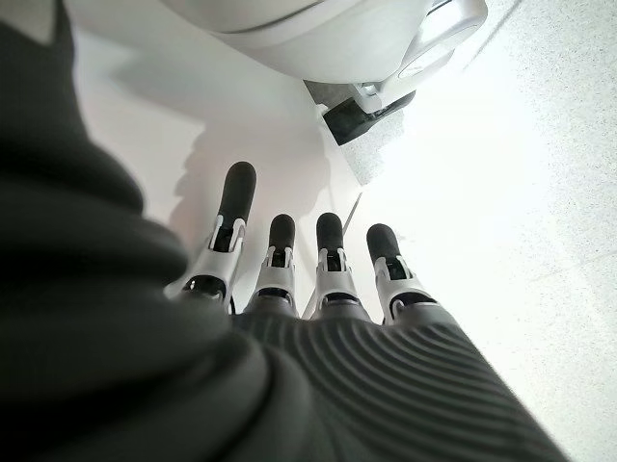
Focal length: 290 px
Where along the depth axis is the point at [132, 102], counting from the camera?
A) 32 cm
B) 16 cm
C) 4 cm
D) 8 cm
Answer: B)
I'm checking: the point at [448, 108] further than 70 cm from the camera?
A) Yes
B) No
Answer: B)
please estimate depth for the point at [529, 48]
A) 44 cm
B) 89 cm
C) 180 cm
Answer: A)
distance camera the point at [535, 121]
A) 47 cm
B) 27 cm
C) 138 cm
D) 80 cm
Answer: A)
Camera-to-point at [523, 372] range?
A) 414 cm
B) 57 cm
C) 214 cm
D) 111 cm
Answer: B)
